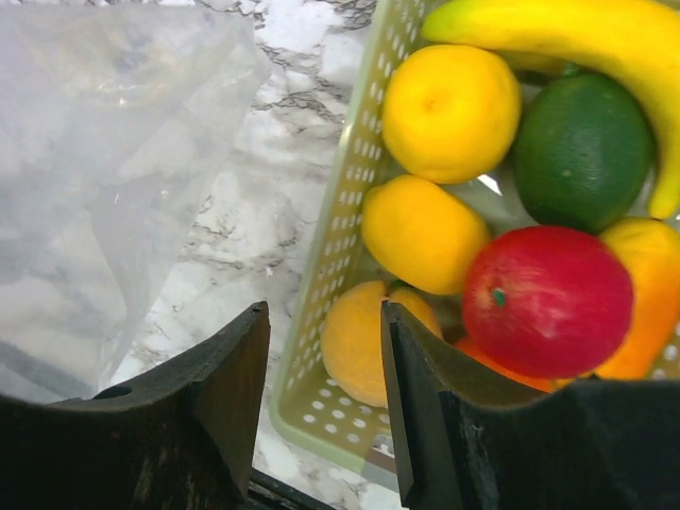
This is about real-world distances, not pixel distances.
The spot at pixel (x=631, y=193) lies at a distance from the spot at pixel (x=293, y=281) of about 224 mm.
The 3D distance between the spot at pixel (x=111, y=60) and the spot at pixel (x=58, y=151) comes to 97 mm.
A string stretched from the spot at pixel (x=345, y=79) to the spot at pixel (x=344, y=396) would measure 220 mm.
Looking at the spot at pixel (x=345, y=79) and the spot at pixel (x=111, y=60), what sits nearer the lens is the spot at pixel (x=345, y=79).
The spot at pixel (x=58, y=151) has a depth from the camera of 367 mm.
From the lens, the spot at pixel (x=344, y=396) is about 284 mm away.
